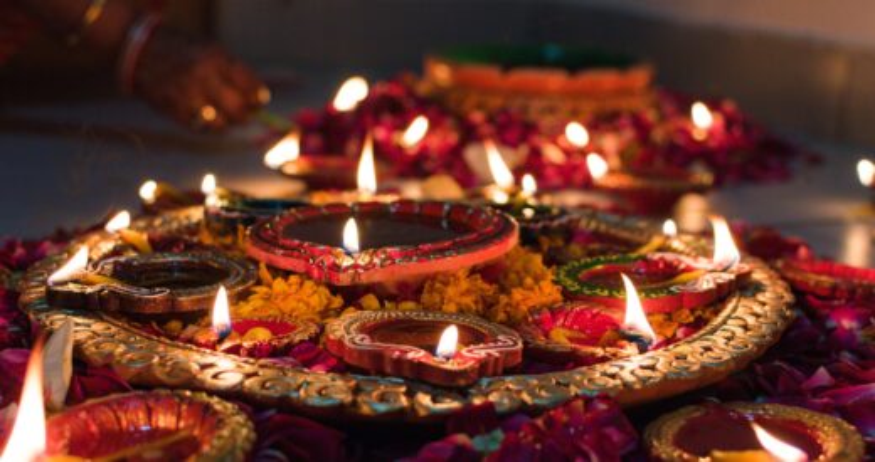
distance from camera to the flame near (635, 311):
858 mm
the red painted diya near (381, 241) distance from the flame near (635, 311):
130 mm
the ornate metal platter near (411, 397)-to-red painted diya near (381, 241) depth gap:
145 mm
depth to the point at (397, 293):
888 mm
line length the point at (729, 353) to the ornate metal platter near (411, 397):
143 mm
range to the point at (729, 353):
835 mm
